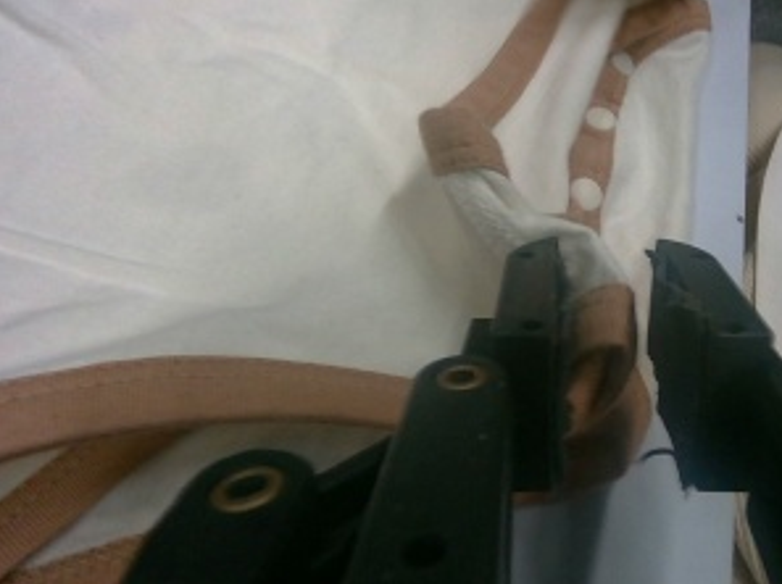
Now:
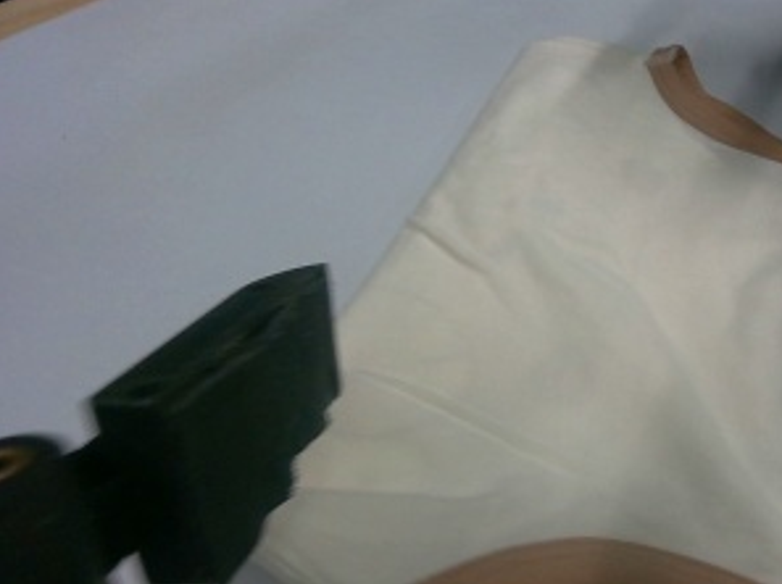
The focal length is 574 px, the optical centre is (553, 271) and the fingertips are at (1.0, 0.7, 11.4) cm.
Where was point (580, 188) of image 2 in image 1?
out of view
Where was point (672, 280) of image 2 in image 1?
[388, 64]
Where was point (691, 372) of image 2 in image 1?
[398, 169]
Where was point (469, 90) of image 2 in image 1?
out of view
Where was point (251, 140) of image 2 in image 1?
out of view
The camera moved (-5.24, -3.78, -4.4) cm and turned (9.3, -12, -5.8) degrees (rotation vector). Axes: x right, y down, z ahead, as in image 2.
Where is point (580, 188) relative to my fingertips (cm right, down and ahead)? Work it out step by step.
Match in image 1: out of view, so can't triangulate
Estimated depth ≈ 25.2 cm
Right of the camera = (x − centre x) × depth ÷ focal length = (580 − 553) × 25.2 ÷ 574 = 1.2 cm
Down from the camera = (y − centre y) × depth ÷ focal length = (188 − 271) × 25.2 ÷ 574 = -3.6 cm
From the fingertips = (right, down, depth) − fingertips = (1.2, -3.6, 25.2) − (1.0, 0.7, 11.4) = (0.2, -4.3, 13.8) cm
Between the fingers? no
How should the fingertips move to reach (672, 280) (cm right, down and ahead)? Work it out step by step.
Match in image 1: (388, 64)
Lens distortion: small
With the camera's turn undone = (388, 64) rotated by (-9.3, 12, 5.8) degrees = (532, 161)
Disparity in x = 532 − 672 = -140 px
Pixels from centre = 532 − 553 = -21 px
Depth = (focal length × move right − pixels from centre × move ahead) ÷ disparity = (574 × (-5.24) − (-21) × (-4.4)) ÷ (-140) = (-3007.76 − 92.4) ÷ (-140) = -3100.16 ÷ (-140) = 22.1 cm
Right of the camera = (x − centre x) × depth ÷ focal length = (672 − 553) × 22.1 ÷ 574 = 4.6 cm
Down from the camera = (y − centre y) × depth ÷ focal length = (280 − 271) × 22.1 ÷ 574 = 0.3 cm
From the fingertips = (right, down, depth) − fingertips = (4.6, 0.3, 22.1) − (1.0, 0.7, 11.4) = (3.6, -0.4, 10.7) cm
Between the fingers? no
